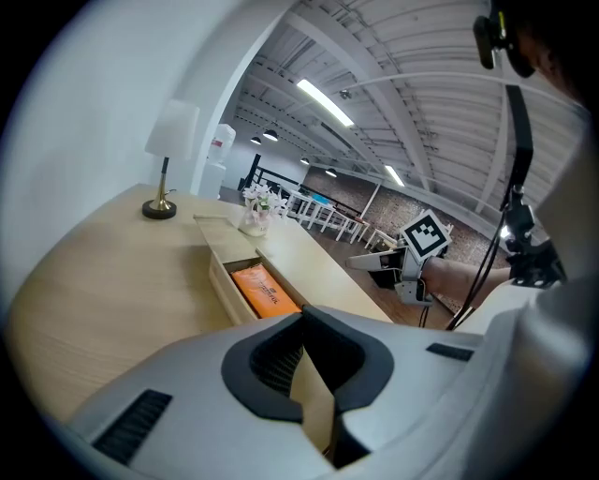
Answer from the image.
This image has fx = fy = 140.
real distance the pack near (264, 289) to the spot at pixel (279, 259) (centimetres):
26.1
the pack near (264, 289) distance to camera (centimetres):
24.3
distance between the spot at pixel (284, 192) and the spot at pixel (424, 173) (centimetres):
370.8
